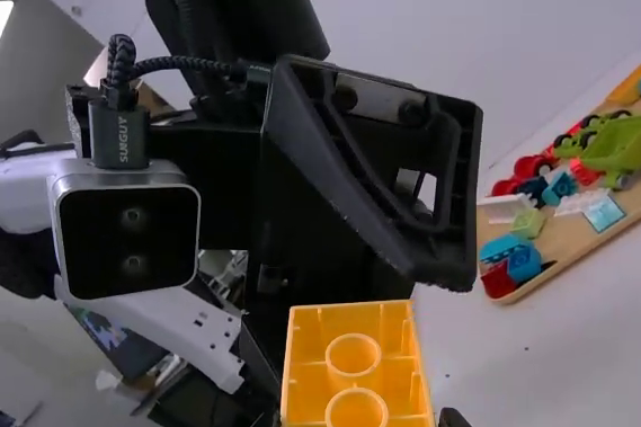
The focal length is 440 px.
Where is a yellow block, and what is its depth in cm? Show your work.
Location: (344, 391)
Edges: (281, 403), (429, 394)
Apparent span = sqrt((429 - 281)^2 + (403 - 394)^2) = 148 px
Real span ≈ 3.1 cm
Distance = focal length * real span / apparent span = 440 * 3.1 / 148 = 9.2 cm
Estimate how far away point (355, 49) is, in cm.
73.0
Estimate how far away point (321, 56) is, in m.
0.21
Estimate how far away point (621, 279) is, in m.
0.42
